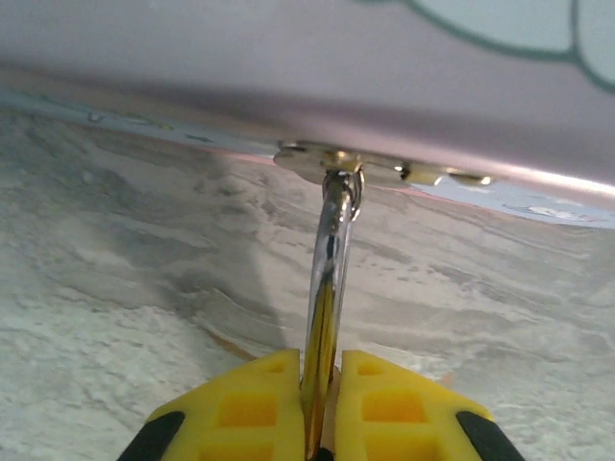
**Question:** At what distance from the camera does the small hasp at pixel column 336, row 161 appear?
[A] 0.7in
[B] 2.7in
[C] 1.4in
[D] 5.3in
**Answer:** [B] 2.7in

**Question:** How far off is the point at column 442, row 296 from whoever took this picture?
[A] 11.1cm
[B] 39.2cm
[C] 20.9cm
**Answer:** [A] 11.1cm

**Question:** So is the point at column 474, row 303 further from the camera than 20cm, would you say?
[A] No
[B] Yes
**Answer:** [A] No

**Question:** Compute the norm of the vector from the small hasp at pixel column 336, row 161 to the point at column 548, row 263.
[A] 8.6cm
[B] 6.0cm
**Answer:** [A] 8.6cm

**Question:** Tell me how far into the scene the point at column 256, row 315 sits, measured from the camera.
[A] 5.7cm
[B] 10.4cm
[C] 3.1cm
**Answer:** [B] 10.4cm

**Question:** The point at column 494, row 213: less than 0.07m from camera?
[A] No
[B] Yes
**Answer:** [A] No

